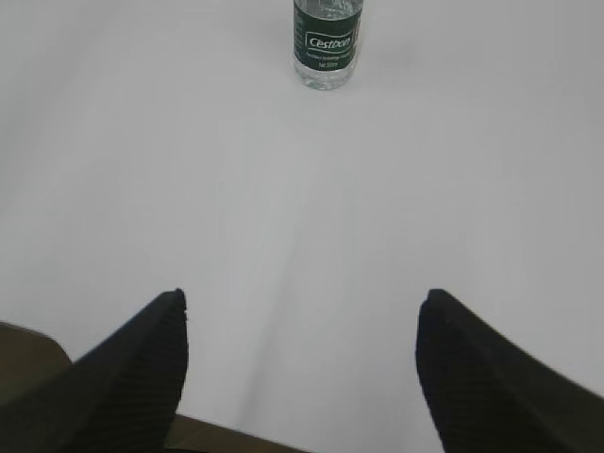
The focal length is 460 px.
What's the camera's distance to the point at (269, 44) (cm)? Use a full sentence.
=> Along the camera's viewing axis, the point at (269, 44) is 48.4 cm out.
Depth reading at the bottle (cm)? Use a full sentence. Not visible? Then just say "None".
=> The bottle lies at roughly 40.3 cm from the camera.
